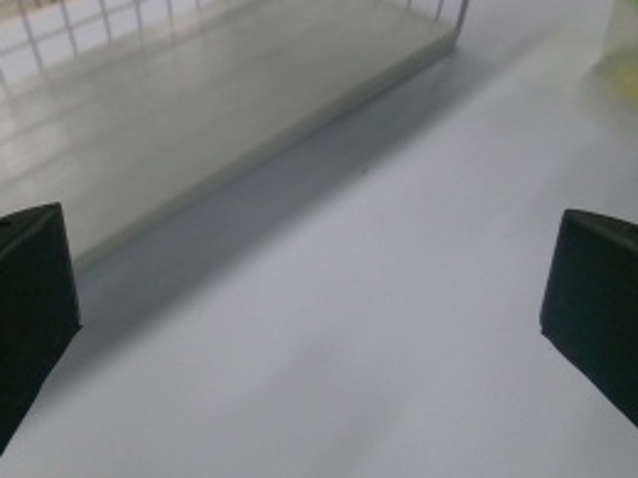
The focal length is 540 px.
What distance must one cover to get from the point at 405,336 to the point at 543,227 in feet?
0.33

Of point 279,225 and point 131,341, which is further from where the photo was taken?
point 279,225

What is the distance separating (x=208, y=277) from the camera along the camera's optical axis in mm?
242

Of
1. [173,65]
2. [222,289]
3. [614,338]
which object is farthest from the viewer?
[173,65]

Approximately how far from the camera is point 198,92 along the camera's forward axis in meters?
0.31

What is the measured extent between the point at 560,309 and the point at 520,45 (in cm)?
37.0

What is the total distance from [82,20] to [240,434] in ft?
1.11

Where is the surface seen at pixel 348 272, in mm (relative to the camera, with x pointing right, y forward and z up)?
(13, 250, -16)

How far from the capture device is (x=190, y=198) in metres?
0.26

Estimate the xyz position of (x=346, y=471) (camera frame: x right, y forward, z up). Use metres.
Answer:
(0.009, 0.189, -0.082)

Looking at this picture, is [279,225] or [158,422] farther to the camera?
[279,225]

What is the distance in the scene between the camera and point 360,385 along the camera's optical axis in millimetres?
212

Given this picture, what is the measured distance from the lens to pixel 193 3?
0.41 m

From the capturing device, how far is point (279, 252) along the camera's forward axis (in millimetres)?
254

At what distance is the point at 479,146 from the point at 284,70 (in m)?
0.13

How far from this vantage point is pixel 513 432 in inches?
8.06

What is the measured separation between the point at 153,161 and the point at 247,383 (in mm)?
128

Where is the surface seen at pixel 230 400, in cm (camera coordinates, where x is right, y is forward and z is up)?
(-3.4, 20.3, -6.2)

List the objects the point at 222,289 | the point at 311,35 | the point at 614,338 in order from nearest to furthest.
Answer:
the point at 614,338
the point at 222,289
the point at 311,35

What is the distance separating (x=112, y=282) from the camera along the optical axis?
235 millimetres

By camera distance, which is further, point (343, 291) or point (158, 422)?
point (343, 291)

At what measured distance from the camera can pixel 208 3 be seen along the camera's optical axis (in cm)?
39.2

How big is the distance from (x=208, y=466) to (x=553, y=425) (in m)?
0.13
